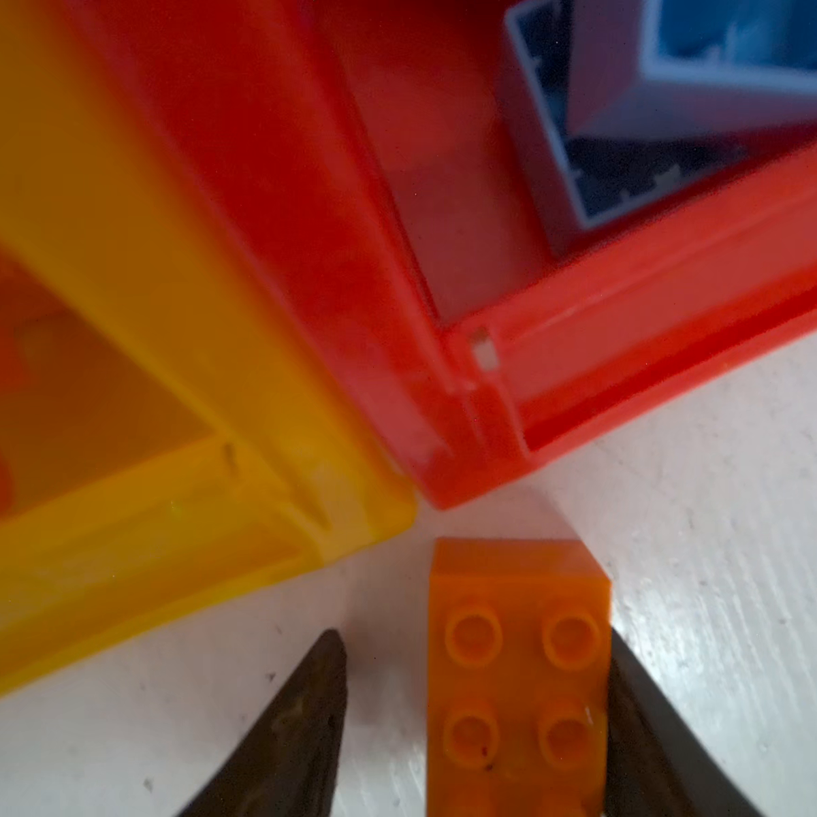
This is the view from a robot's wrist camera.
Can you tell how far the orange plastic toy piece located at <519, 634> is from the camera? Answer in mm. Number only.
78
